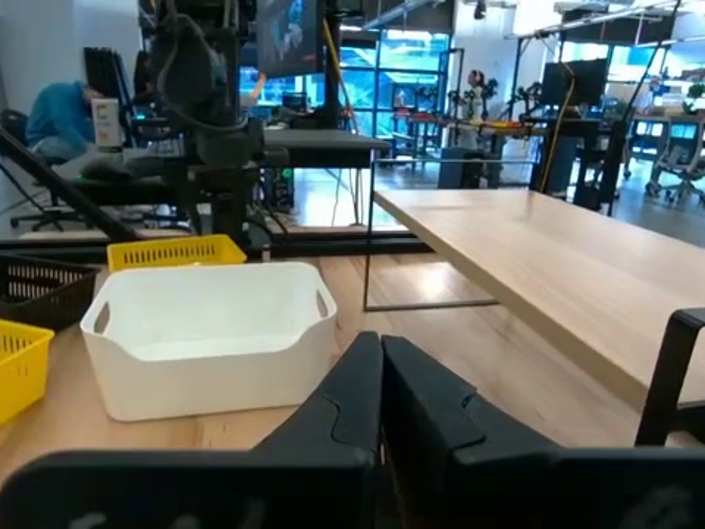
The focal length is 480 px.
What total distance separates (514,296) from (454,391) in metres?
0.207

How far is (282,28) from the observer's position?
116.2 centimetres

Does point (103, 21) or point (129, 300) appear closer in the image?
point (129, 300)

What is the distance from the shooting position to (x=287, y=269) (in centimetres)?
47.8

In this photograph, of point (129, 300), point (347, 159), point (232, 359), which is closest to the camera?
point (232, 359)

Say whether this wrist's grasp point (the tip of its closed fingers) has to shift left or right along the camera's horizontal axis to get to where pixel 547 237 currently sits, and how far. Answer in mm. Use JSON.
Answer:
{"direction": "right", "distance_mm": 147}

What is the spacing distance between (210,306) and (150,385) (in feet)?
0.387

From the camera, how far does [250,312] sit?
0.478 m

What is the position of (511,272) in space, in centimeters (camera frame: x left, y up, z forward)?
(-10.0, -0.5, 30.0)

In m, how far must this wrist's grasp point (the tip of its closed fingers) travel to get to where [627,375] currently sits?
0.133

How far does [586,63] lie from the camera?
3470 mm

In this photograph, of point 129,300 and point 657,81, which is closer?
point 129,300

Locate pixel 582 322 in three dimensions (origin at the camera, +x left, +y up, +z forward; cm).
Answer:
(-11.2, -2.8, 23.4)

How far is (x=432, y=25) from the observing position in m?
3.870

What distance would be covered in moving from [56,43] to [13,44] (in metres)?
0.322

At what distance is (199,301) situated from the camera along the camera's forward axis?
1.491 ft

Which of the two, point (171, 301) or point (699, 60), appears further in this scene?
point (699, 60)

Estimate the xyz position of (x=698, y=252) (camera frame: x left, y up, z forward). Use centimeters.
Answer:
(-26.0, 0.9, 36.2)

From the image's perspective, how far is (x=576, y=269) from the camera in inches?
12.18

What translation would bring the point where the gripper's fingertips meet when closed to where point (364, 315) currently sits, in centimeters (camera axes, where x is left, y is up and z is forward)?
(-0.8, -4.4, 48.2)

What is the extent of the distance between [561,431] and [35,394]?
0.438 m

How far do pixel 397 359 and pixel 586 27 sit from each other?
15.347 feet

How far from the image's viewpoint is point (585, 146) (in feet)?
11.667

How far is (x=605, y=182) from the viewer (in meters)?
3.584

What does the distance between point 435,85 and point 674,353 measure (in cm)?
410.8

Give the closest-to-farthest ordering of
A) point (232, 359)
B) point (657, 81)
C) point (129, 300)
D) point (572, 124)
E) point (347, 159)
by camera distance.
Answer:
point (232, 359)
point (129, 300)
point (347, 159)
point (572, 124)
point (657, 81)

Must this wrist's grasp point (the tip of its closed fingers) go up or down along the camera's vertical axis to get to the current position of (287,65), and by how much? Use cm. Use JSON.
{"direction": "up", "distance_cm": 50.8}
